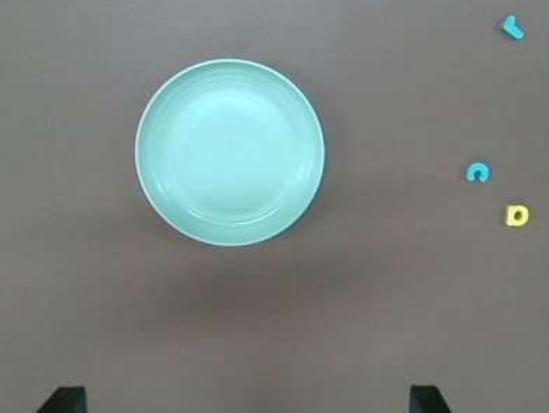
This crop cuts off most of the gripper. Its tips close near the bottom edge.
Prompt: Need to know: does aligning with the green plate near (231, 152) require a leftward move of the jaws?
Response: Yes.

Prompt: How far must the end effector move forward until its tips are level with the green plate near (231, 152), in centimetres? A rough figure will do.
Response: 43 cm.

